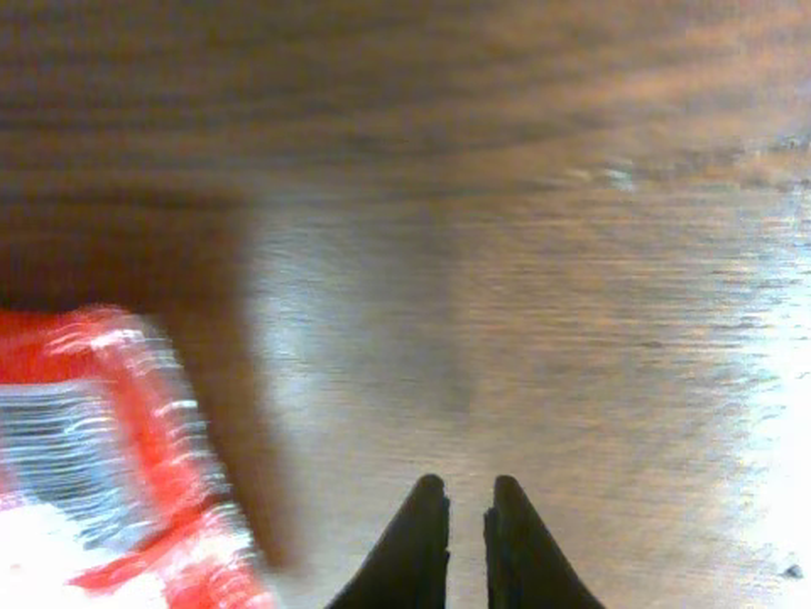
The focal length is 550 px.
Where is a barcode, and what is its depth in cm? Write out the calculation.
Location: (54, 440)
Endpoints: (36, 384), (80, 542)
Apparent size = √((80 − 36)² + (542 − 384)²) = 164 px
Physical size ≈ 3.4 cm
Distance = focal length × physical size / apparent size = 550 × 3.4 / 164 = 11.4 cm
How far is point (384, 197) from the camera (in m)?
0.094
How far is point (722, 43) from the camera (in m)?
0.071
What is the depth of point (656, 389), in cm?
9.9
